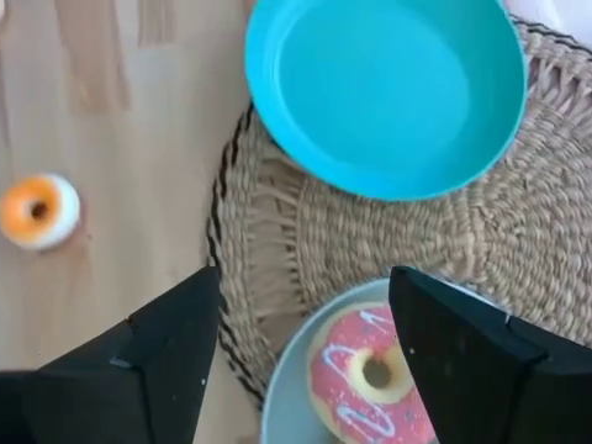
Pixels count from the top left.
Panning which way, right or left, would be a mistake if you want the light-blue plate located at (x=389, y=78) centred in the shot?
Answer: left
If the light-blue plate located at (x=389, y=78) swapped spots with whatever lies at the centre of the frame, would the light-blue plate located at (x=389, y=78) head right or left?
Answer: left
